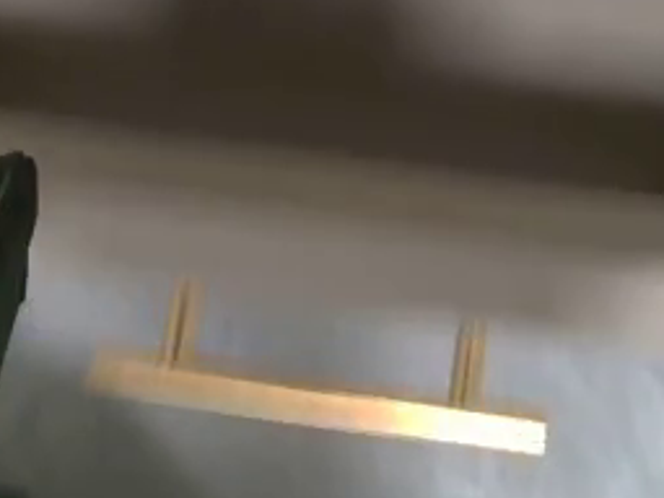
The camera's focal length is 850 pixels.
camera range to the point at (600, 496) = 67.9 cm
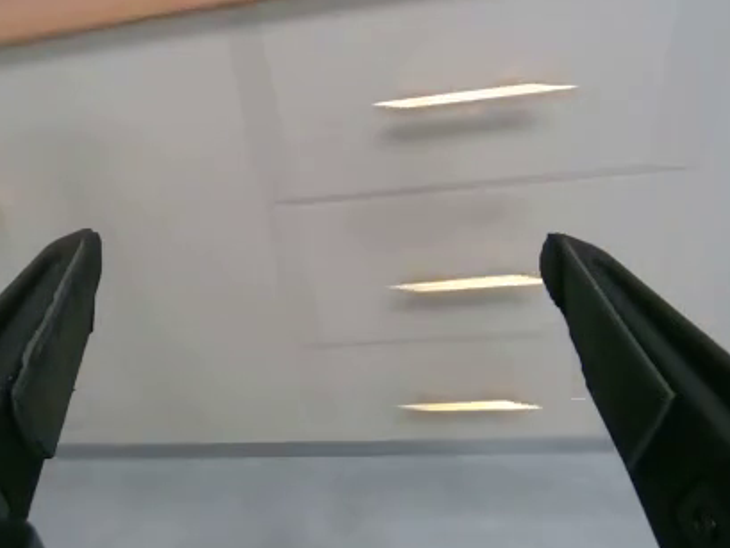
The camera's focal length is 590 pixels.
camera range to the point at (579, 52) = 53.3 cm
